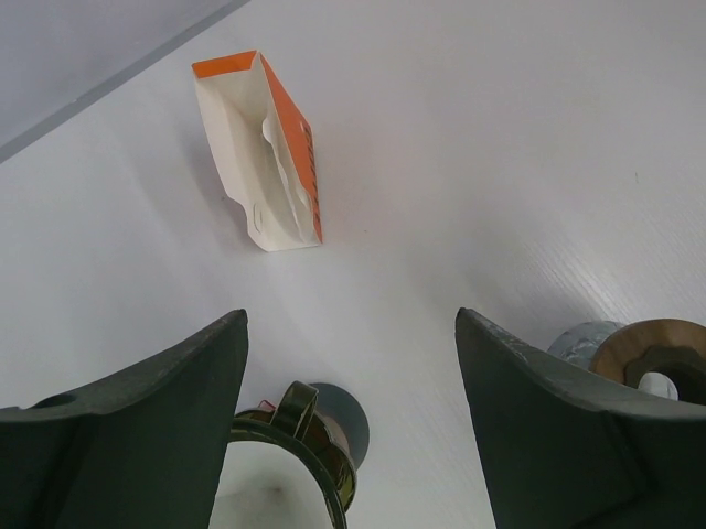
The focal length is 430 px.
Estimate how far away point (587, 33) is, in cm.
42.1
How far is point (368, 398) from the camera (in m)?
0.394
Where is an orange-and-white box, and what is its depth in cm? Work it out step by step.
Location: (280, 220)
Endpoints: (237, 54), (290, 248)
Apparent span = √((290 − 237)² + (248 − 54)²) = 201 px
Actual span ≈ 17.7 cm
Depth = focal length × actual span ÷ apparent span = 430 × 17.7 ÷ 201 = 37.9 cm
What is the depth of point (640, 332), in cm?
27.1
